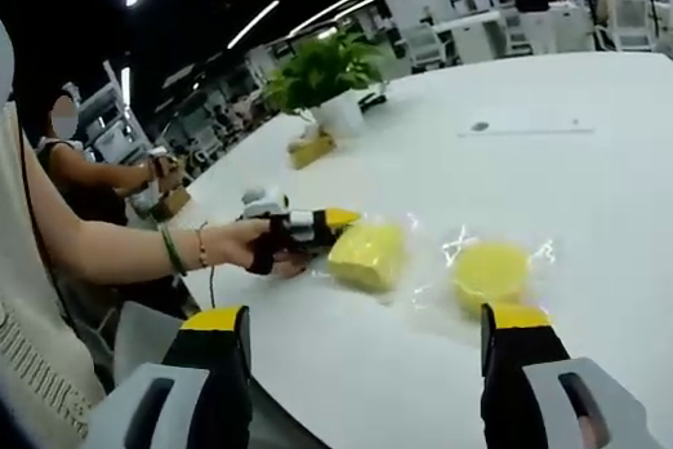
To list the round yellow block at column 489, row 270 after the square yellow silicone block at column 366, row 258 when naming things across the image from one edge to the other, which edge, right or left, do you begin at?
Left.
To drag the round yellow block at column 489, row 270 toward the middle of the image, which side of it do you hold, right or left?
Left.
